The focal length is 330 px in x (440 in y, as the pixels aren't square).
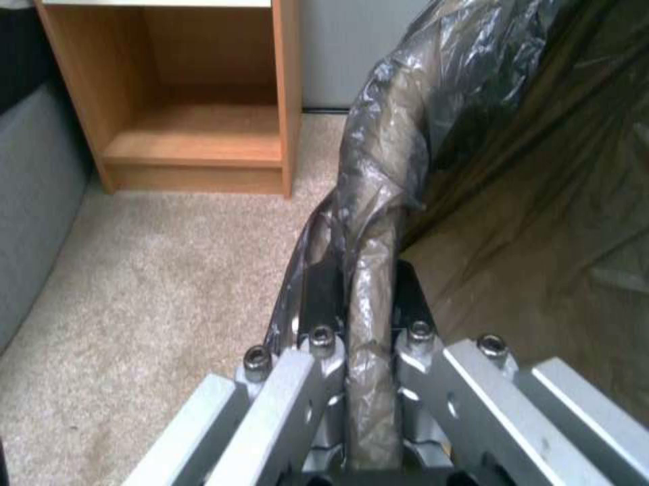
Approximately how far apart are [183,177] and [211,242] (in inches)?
6.25

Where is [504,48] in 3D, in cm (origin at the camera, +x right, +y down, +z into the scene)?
(6.4, -5.3, 12.0)

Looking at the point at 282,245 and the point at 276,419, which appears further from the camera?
the point at 282,245

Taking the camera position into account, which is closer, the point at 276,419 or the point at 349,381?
the point at 276,419

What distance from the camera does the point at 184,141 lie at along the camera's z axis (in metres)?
0.726

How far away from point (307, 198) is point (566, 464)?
0.684 m

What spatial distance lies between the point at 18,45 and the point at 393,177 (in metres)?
0.674

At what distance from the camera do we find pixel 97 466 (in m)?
0.385

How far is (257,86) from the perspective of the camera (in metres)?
0.901

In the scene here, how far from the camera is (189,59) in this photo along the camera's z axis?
2.916 ft

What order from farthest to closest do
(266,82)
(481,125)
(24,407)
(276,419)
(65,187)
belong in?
(266,82) > (65,187) > (24,407) > (481,125) > (276,419)

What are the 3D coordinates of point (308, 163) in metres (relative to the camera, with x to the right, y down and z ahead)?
(-0.040, -0.148, 0.813)

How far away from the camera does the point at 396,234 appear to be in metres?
0.113

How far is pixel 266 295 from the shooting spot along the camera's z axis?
0.570 meters

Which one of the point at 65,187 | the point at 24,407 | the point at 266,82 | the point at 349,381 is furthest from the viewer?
the point at 266,82

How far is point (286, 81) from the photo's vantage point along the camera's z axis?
24.15 inches

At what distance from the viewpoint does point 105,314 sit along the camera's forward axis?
513 millimetres

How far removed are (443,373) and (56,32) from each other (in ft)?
2.378

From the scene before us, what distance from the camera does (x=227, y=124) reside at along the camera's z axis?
773mm

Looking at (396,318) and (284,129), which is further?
(284,129)

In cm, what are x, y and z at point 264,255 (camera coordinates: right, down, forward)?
(-11.2, 1.4, 62.6)

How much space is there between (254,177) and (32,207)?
37.2 centimetres
